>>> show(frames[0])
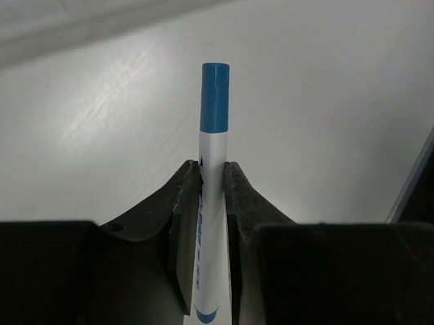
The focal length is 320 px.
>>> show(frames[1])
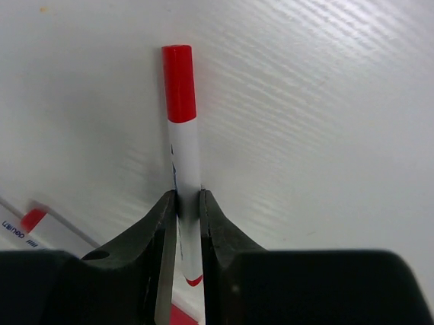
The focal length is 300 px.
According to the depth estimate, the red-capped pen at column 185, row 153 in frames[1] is 140 mm from the camera.
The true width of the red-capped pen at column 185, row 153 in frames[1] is 13 mm.
